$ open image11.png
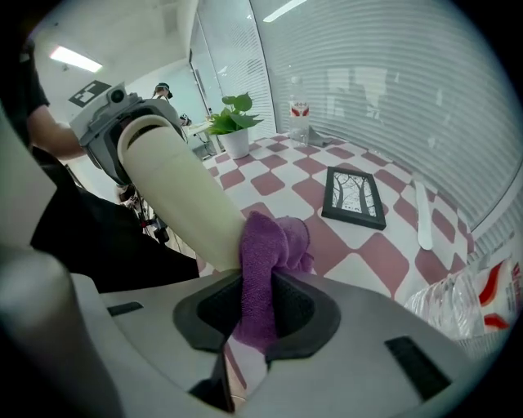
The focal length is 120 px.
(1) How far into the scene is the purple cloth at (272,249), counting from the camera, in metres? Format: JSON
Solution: {"result_m": 0.100}
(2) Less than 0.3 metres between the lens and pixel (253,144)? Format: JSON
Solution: {"result": false}
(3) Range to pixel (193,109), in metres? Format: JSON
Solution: {"result_m": 2.350}
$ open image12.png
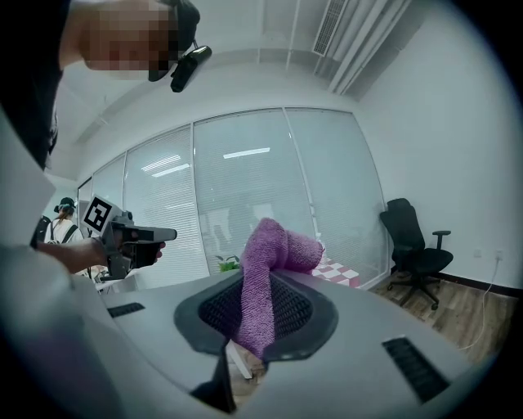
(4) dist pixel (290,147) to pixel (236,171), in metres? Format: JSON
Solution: {"result_m": 0.628}
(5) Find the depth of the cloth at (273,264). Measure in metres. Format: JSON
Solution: {"result_m": 0.099}
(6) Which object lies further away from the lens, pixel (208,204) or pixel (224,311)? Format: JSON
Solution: {"result": "pixel (208,204)"}
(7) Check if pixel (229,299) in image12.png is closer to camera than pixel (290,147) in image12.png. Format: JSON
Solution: {"result": true}
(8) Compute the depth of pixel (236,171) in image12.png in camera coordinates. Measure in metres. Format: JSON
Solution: {"result_m": 1.191}
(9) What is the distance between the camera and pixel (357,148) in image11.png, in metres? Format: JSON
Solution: {"result_m": 0.351}
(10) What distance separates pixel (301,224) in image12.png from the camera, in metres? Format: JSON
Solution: {"result_m": 1.163}
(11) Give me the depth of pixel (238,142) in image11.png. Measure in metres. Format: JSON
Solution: {"result_m": 0.385}
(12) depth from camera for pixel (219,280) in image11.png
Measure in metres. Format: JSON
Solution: {"result_m": 0.077}
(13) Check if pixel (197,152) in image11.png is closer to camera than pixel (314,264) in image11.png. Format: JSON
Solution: {"result": false}
